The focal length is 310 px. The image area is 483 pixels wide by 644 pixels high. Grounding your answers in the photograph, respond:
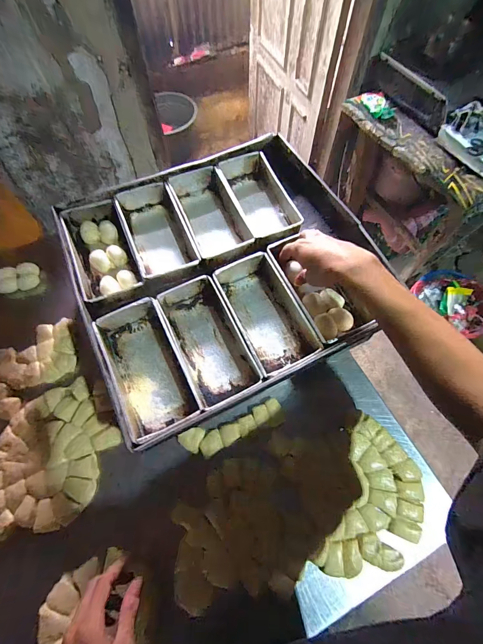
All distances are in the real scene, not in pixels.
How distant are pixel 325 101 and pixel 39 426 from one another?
5.227 feet

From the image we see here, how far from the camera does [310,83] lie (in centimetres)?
138.7

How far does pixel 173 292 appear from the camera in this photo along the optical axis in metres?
0.513

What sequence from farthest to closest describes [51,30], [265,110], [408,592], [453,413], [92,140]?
[265,110]
[92,140]
[51,30]
[408,592]
[453,413]

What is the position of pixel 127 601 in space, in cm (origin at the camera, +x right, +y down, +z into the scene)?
(-13.5, 33.1, 36.1)

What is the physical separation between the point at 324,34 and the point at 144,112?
2.702 feet

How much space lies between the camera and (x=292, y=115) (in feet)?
5.284

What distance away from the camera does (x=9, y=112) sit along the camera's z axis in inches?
31.64

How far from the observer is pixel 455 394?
0.327 meters

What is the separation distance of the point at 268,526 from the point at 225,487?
0.088m

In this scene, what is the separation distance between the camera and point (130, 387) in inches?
18.43

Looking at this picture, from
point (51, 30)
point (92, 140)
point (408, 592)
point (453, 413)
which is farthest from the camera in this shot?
point (92, 140)

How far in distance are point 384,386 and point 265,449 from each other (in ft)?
1.349

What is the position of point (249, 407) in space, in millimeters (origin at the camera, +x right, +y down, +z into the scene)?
(15, 156, 556)

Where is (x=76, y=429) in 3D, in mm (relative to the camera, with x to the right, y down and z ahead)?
(-289, 189, 536)

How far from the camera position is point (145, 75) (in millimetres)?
893

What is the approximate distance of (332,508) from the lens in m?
0.484

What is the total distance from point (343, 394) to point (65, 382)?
52.6 centimetres

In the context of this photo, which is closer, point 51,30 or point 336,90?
point 51,30

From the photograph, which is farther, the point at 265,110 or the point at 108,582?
the point at 265,110

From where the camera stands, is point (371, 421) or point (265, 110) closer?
point (371, 421)

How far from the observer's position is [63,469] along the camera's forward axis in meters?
0.507

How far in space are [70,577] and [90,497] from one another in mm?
107
